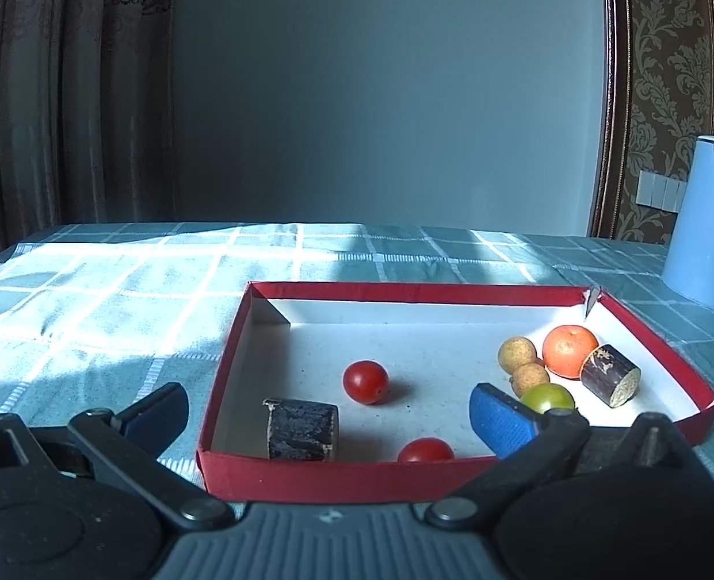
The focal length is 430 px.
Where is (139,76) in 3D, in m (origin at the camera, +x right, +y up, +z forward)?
(-0.601, 0.598, 0.980)

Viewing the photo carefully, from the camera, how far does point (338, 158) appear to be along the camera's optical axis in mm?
1134

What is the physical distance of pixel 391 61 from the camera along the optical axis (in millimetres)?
1016

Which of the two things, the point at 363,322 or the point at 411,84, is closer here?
the point at 363,322

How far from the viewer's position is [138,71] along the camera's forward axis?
3.186 ft

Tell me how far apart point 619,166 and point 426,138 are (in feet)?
1.707

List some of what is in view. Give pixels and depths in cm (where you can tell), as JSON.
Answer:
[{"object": "red tray", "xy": [342, 479], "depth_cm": 16.8}, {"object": "checked teal tablecloth", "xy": [83, 309], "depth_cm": 32.4}, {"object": "green tomato", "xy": [549, 398], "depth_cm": 21.9}, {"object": "blue kettle", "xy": [713, 223]}]

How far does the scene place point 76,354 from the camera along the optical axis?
0.261 m

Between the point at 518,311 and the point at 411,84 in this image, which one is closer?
the point at 518,311

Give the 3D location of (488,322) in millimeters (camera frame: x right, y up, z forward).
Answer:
(113, -28, 357)

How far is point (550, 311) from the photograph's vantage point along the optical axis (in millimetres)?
364

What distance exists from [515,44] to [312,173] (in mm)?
667

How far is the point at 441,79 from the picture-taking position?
101.3cm

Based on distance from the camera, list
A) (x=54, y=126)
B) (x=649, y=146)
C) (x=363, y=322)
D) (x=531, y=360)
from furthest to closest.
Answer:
1. (x=649, y=146)
2. (x=54, y=126)
3. (x=363, y=322)
4. (x=531, y=360)

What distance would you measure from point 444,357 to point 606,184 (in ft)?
2.945

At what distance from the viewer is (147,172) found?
1130 millimetres

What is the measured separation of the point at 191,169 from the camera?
1199 mm

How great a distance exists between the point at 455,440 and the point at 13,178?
33.91 inches
